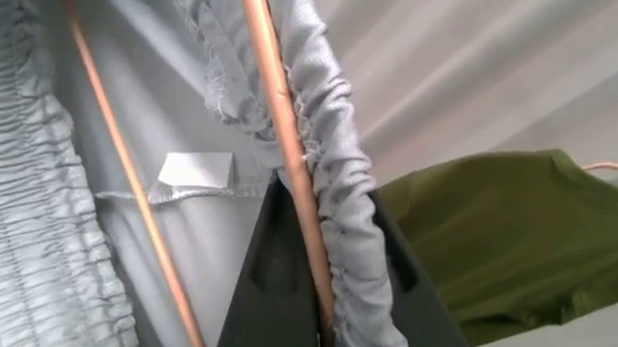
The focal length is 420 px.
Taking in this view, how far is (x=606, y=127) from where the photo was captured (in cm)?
98.3

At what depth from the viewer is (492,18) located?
1117 mm

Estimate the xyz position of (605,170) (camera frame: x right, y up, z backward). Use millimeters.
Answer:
(670, 7, -983)

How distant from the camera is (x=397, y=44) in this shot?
4.378ft

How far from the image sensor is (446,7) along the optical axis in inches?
47.28

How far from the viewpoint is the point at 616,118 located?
3.172ft

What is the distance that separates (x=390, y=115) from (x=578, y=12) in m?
0.558

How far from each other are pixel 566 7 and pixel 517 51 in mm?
136

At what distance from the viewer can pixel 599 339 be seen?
3.522 feet

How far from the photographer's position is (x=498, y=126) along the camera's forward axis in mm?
1153

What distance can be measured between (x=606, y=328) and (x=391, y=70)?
2.945 feet

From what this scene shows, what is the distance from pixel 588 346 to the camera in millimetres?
1093

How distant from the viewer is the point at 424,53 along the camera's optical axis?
4.167 feet

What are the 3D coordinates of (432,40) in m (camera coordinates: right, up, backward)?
(0.358, 0.389, -1.247)

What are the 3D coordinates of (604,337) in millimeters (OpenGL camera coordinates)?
(725, -404, -1066)

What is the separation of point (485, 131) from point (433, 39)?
308 mm
